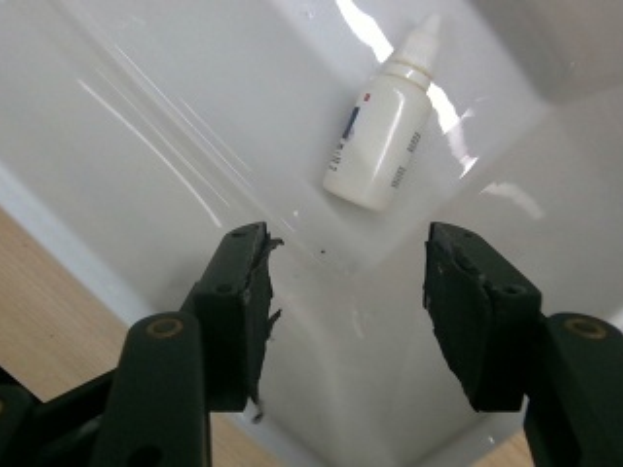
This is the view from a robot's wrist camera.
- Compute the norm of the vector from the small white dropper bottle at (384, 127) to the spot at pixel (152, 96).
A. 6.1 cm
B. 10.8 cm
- B
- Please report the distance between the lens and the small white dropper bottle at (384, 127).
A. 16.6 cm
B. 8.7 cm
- A
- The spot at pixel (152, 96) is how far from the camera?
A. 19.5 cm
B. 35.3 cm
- A
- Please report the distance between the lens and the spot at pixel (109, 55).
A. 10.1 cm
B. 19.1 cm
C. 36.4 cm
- B
